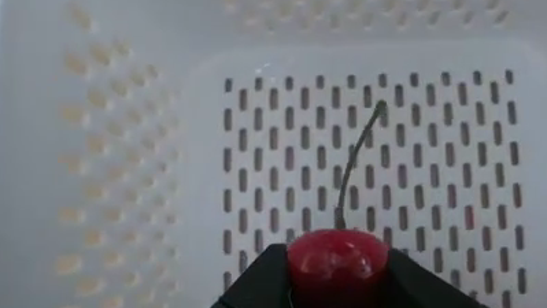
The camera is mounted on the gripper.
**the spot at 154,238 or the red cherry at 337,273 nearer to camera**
the red cherry at 337,273

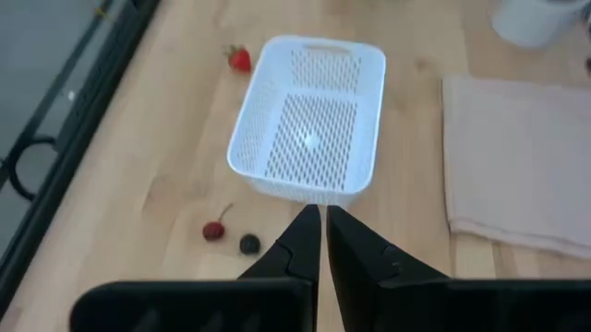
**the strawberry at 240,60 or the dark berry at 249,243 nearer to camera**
the dark berry

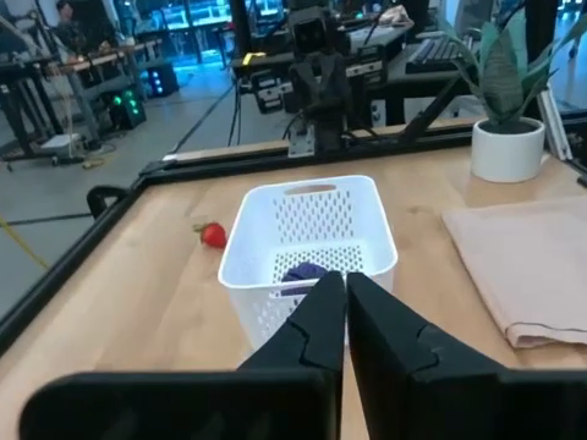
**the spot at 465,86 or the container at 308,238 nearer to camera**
the container at 308,238

